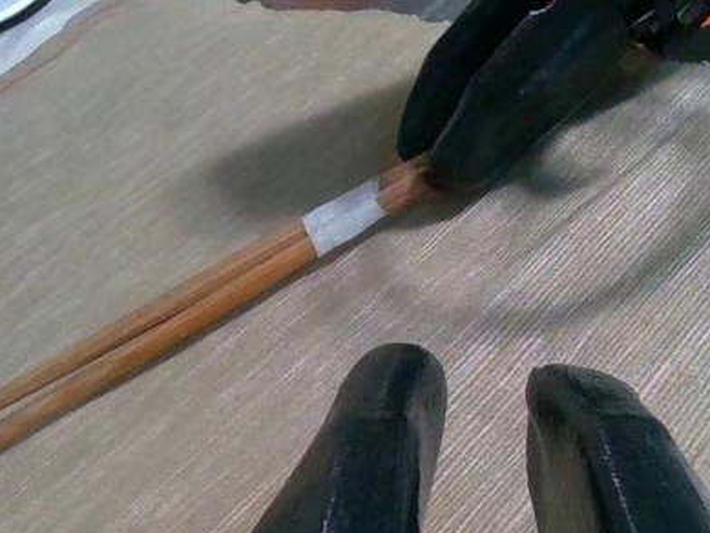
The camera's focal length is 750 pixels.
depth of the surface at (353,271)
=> about 0.204 m
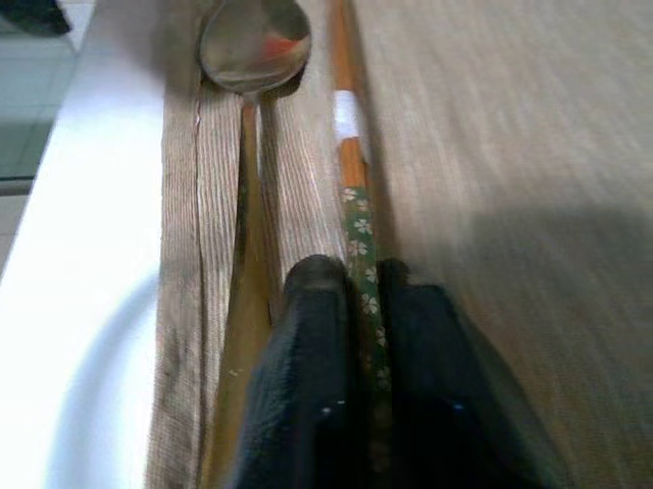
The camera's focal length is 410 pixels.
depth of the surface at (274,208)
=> about 0.112 m
